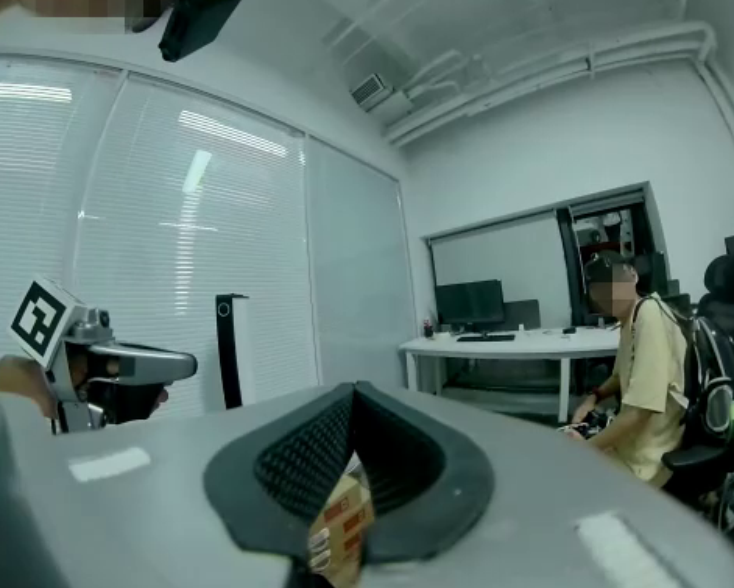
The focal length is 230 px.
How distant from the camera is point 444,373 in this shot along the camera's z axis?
2.51 meters

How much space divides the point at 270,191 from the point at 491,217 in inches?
74.11

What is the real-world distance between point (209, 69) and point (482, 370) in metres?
3.67

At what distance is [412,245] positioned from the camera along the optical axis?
2331 mm

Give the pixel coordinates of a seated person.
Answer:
[652,353]

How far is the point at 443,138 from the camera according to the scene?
218.4 centimetres

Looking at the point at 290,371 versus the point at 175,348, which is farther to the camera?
the point at 290,371

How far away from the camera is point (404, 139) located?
86.58 inches

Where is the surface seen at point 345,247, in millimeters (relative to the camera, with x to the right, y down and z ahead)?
(-153, -328, 1635)

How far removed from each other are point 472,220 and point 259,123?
6.439ft

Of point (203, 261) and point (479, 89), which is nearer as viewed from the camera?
point (203, 261)

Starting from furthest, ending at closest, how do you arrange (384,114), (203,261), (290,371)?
(384,114) → (290,371) → (203,261)

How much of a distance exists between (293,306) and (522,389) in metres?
2.34

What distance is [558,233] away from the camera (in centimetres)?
172.5

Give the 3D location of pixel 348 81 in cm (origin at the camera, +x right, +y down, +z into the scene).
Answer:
(-16.4, -213.6, 184.8)

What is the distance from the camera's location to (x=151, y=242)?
29.74 inches

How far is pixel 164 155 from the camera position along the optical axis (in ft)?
2.51

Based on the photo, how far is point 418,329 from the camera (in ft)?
7.43
